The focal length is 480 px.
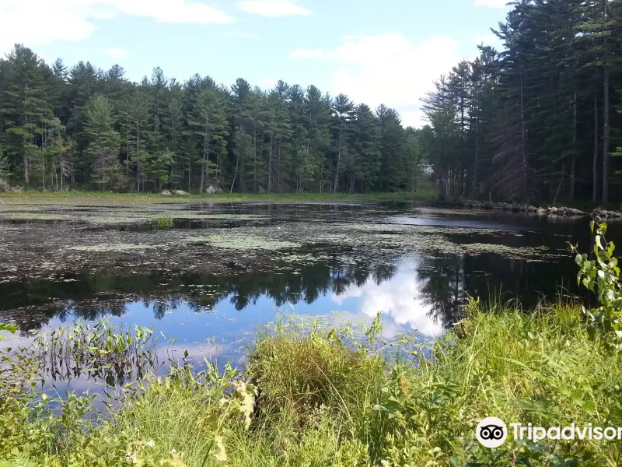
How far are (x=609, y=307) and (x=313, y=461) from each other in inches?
83.5

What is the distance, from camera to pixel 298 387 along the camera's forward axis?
468 centimetres

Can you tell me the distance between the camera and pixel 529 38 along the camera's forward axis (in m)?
36.1

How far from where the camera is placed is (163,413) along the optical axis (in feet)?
12.1

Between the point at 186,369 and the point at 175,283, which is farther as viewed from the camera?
the point at 175,283

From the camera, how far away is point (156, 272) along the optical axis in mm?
11533

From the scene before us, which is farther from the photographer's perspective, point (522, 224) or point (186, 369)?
point (522, 224)

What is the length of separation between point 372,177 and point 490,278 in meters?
60.4

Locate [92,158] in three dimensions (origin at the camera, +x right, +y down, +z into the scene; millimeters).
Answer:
(-26167, -8997, 57083)

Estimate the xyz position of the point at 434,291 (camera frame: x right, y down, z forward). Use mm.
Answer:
(2629, 1238, 10316)

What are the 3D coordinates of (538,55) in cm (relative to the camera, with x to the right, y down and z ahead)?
(1659, -1297, 3542)

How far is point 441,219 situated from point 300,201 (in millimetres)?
26479

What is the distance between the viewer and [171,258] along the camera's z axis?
13.3 meters

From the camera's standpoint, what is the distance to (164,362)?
19.4 feet

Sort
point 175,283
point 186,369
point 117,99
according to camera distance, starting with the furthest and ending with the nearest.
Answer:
point 117,99 > point 175,283 > point 186,369

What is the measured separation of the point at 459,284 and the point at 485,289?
0.79 meters

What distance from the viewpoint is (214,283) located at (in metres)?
10.4

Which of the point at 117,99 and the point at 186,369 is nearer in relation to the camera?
the point at 186,369

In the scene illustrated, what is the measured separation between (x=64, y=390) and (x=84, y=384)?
0.22m

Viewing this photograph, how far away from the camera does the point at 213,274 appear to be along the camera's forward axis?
37.2 feet

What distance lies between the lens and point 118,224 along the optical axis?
73.2 ft

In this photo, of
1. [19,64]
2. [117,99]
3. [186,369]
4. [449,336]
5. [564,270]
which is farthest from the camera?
[117,99]

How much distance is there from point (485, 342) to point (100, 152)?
54862mm
